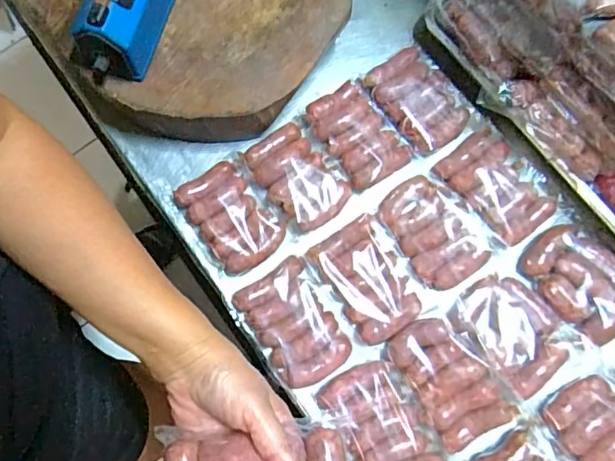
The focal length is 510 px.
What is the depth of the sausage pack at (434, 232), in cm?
60.1
